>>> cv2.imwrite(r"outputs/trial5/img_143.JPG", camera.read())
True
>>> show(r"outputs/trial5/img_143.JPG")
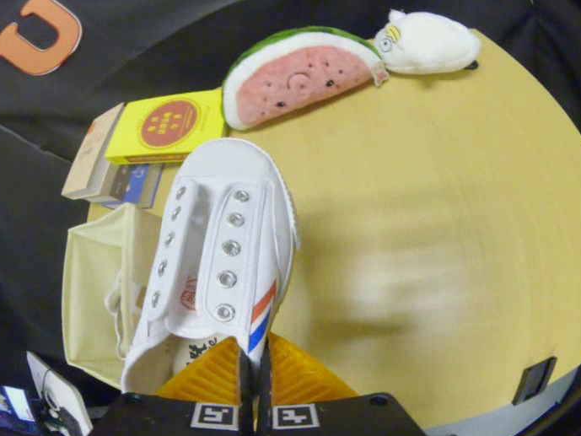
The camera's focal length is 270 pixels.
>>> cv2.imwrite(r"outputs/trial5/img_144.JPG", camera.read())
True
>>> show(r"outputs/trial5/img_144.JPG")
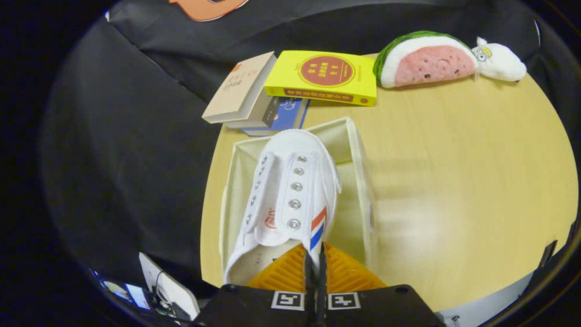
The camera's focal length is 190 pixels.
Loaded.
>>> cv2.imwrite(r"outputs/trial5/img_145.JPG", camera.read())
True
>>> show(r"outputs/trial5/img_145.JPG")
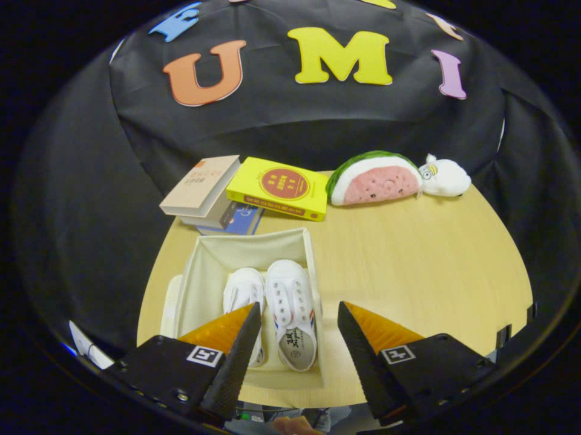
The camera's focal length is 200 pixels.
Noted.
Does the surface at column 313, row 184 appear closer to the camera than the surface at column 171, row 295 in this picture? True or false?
false

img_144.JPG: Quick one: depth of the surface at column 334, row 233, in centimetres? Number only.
31.5

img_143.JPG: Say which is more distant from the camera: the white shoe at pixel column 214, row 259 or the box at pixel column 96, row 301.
box

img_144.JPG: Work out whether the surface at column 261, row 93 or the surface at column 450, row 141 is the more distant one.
surface at column 261, row 93

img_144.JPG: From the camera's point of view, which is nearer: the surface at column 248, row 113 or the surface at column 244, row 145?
surface at column 244, row 145

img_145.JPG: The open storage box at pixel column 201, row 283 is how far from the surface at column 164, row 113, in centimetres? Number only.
75.7

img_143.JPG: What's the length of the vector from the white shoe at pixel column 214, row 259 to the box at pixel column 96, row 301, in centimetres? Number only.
38.4

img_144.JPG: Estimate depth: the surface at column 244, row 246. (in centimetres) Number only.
12.7

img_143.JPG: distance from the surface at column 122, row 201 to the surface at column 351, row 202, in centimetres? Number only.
47.1

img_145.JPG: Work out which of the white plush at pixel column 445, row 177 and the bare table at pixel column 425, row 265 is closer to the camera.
bare table

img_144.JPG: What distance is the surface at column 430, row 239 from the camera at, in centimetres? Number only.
22.7

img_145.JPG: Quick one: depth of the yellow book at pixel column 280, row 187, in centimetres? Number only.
51.5

